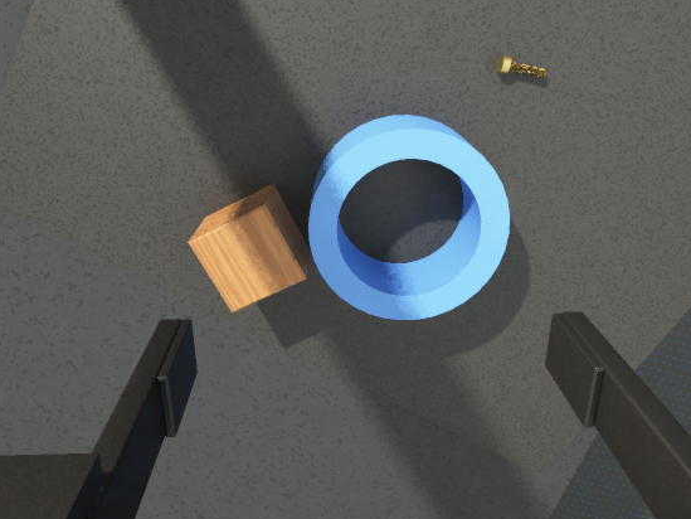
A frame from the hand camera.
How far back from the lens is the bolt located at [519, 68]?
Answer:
Roughly 32.7 cm
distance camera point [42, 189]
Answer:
Roughly 35.6 cm
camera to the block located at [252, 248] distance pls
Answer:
Roughly 32.1 cm
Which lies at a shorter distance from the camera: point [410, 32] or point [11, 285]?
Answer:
Point [410, 32]
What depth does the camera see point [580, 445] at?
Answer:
Roughly 42.9 cm
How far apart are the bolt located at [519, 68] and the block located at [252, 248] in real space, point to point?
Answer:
Roughly 17.4 cm
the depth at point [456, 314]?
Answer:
Roughly 38.8 cm
